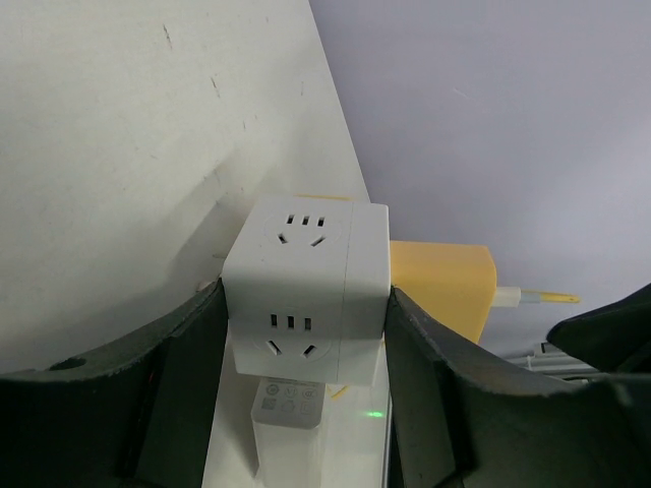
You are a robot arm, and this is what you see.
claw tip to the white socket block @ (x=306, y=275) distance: 0.02 m
